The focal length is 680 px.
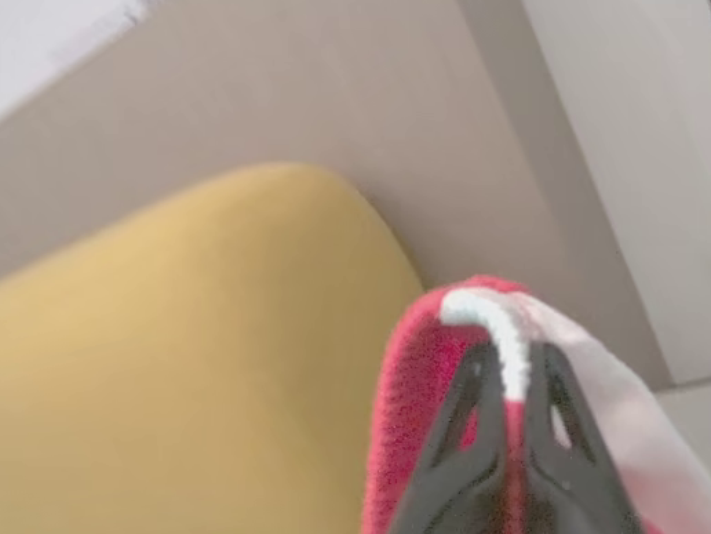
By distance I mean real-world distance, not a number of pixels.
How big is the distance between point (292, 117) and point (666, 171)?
0.54m

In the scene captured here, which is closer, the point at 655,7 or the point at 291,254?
the point at 291,254

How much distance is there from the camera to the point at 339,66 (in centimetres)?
82.8

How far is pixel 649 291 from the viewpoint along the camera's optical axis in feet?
3.40

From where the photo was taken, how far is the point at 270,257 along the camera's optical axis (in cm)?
69.4

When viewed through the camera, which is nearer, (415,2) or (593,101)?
(415,2)

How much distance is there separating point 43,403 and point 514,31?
711 mm

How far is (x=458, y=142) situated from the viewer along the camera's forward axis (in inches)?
31.35

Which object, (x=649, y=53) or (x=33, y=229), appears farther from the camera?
(x=33, y=229)

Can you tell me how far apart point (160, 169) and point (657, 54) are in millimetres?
712

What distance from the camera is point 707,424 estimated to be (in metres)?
0.47

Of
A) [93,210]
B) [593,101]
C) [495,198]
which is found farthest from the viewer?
[93,210]

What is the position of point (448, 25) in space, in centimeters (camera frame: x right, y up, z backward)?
(10.3, 26.4, -74.9)

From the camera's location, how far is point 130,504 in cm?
80.7

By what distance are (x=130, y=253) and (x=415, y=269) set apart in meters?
0.34

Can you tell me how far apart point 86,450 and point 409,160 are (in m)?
0.49

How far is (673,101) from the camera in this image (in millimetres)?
913

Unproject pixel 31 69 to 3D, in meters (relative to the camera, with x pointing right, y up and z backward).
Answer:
(-0.581, 0.359, -1.404)

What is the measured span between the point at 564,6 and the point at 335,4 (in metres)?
0.35

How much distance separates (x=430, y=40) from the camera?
0.76 m

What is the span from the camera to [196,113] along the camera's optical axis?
95.0 centimetres

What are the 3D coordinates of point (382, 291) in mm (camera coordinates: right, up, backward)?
(33, -29, -797)

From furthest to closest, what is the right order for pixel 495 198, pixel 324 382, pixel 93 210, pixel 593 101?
pixel 93 210 > pixel 593 101 > pixel 495 198 > pixel 324 382
